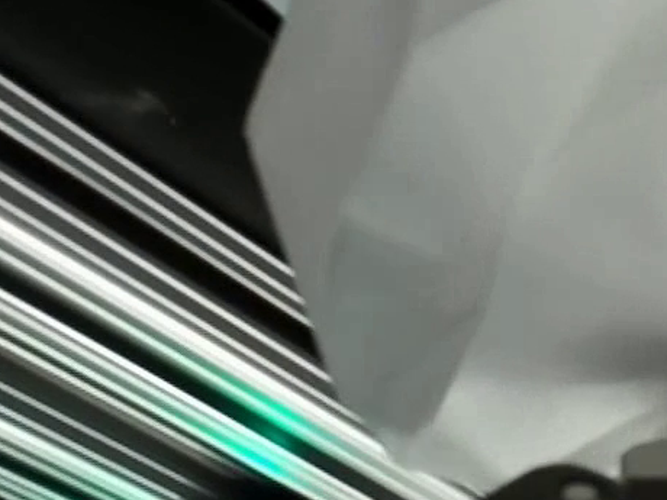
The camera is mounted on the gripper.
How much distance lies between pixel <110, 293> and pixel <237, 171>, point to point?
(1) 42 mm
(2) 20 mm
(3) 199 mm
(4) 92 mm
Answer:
(1)
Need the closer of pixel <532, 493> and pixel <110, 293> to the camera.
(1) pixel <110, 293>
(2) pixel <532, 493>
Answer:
(2)
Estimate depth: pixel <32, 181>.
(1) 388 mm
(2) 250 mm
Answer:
(2)
